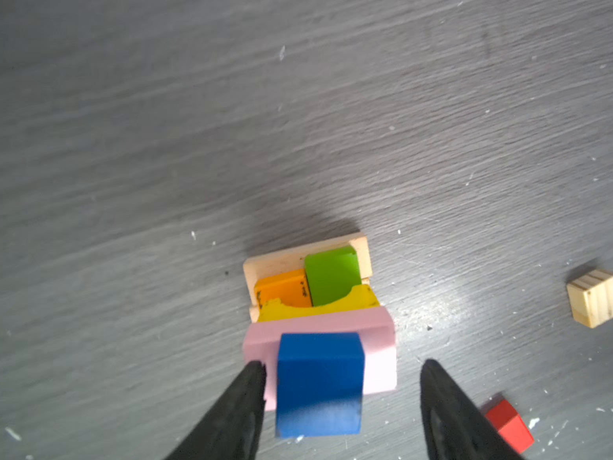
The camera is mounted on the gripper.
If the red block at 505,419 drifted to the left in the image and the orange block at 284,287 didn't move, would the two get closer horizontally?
yes
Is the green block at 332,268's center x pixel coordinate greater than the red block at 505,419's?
no
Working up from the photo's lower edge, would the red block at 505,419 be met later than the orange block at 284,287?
no
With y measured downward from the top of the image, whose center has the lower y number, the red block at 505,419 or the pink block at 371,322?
the pink block
